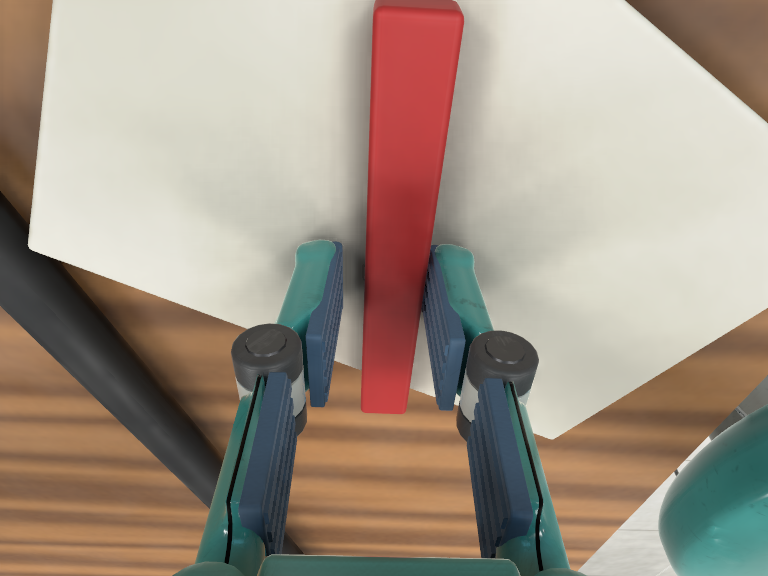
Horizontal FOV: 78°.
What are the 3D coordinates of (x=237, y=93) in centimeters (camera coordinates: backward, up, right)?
(-11.2, 4.6, -3.5)

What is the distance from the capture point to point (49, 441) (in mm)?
271

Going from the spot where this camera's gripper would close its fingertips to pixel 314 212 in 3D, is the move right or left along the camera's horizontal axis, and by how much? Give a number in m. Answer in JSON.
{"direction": "left", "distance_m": 0.020}

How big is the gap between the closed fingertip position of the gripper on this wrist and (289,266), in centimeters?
3.4

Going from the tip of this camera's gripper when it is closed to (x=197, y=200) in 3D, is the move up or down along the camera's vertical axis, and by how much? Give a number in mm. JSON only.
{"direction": "up", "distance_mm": 29}

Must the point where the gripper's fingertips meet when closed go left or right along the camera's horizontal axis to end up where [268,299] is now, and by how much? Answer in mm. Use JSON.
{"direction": "left", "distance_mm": 39}

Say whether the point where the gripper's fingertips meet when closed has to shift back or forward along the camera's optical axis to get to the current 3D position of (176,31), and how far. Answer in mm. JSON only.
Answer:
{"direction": "back", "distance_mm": 33}

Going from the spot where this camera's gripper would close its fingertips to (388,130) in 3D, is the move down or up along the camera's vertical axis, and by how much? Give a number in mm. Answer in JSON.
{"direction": "up", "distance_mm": 40}

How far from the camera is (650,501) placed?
2406 mm

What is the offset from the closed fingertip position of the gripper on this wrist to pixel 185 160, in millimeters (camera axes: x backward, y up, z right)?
(12, 38, -52)

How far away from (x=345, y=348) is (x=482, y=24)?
0.374 feet

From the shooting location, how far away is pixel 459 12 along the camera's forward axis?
3.59 inches

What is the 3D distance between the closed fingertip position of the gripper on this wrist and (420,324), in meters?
0.034

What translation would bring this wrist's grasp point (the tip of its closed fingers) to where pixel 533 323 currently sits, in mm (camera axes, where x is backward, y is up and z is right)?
(-30, -8, 53)

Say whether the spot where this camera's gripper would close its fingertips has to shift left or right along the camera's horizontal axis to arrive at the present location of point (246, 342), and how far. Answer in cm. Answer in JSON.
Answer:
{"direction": "left", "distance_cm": 2.9}

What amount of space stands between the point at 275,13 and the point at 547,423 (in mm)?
187

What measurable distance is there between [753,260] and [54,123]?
0.659 ft

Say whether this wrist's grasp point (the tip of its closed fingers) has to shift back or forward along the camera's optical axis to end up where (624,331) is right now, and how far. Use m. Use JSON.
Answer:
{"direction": "forward", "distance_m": 0.032}

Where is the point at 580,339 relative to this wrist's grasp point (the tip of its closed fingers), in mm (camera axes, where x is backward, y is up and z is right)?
(-35, -14, 71)

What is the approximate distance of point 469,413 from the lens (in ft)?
0.355
